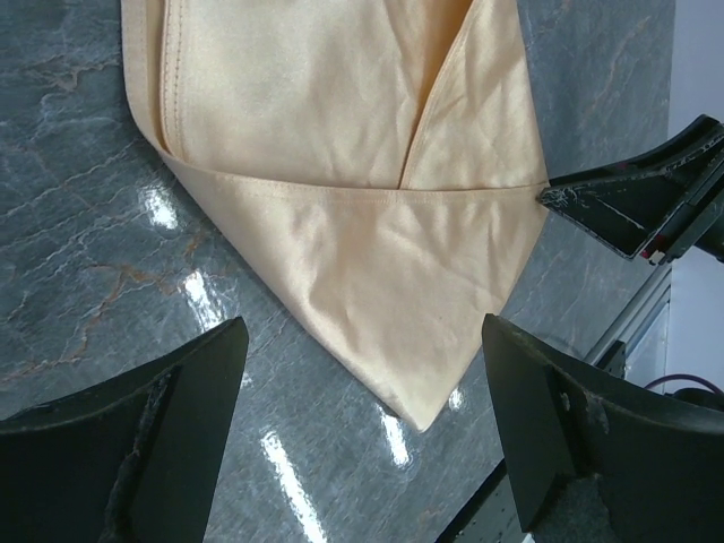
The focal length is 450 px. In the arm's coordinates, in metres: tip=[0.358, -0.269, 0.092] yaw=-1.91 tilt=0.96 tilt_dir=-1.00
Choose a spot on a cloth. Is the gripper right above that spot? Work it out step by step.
Cloth: pixel (355, 140)
Going straight down, the gripper lands at: (252, 290)
Offset right in the picture ≈ 0.062 m
Offset up in the picture ≈ 0.072 m
Picture right, in the arm's axes = (cos(yaw), sin(yaw)) = (cos(-1.91), sin(-1.91)) = (-0.333, -0.943)
Picture up, in the arm's axes = (-sin(yaw), cos(yaw)) = (0.943, -0.333)
Move = offset right × picture right + offset up × picture up = 0.062 × (-0.333, -0.943) + 0.072 × (0.943, -0.333) = (0.047, -0.082) m
Goal = tip + move = (0.358, -0.269) + (0.047, -0.082) = (0.405, -0.351) m
Length of the move = √(0.047² + (-0.082)²) = 0.095 m
Lined up (within 0.02 m)? 0.095 ≥ 0.02, so no
